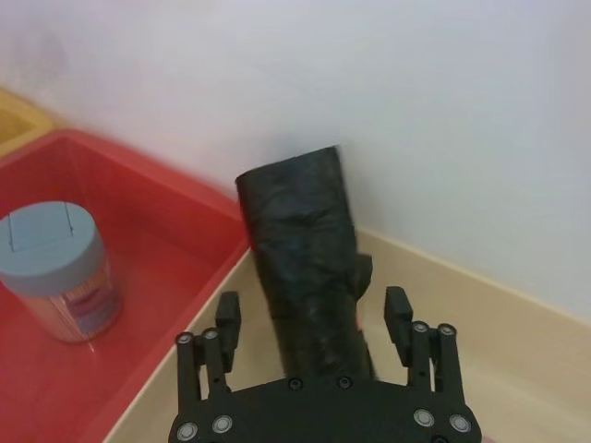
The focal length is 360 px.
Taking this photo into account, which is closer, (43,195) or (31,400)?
(31,400)

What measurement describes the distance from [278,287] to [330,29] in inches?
4.82

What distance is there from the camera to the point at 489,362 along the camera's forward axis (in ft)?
0.793

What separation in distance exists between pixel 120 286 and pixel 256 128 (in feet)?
0.473

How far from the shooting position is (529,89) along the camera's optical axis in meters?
0.148

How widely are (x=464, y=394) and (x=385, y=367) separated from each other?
0.054m

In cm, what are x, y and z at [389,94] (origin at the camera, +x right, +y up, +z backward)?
(4.4, 6.1, -17.5)

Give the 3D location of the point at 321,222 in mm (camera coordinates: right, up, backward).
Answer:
(11, -1, -168)

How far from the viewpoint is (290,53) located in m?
0.183

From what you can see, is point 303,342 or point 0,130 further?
point 0,130

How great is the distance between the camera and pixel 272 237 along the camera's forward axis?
0.169 m

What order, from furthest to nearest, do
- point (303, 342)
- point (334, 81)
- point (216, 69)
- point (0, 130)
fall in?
point (0, 130) > point (216, 69) > point (334, 81) > point (303, 342)

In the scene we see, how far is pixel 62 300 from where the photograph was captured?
188mm

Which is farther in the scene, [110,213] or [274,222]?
[110,213]

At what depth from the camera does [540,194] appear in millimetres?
173

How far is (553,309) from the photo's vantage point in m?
0.204

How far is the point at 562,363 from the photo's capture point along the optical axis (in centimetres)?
22.0

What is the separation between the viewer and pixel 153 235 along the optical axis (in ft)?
0.917

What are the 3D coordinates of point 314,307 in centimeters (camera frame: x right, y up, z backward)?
(0.8, -3.9, -16.3)

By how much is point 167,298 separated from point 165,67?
0.495ft

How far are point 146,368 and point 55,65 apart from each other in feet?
0.748

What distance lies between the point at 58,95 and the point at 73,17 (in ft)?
0.239

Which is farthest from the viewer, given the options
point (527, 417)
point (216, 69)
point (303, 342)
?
point (527, 417)
